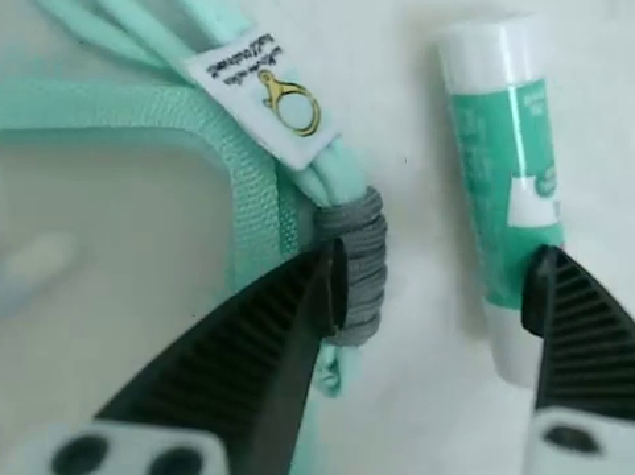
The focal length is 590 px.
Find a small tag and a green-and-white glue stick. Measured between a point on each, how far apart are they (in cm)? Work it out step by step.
Small tag: pixel (248, 75), depth ≈ 12.8 cm
Green-and-white glue stick: pixel (491, 60), depth ≈ 12.3 cm
Gap across the image ≈ 5.1 cm
Depth gap = 12.8 − 12.3 = 0.5 cm
Straight-line distance = √(gap across the image² + depth gap²) = √(5.1² + 0.5²) = 5.1 cm
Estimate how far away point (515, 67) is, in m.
0.12
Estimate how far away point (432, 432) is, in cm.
16.9
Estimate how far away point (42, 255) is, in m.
0.15
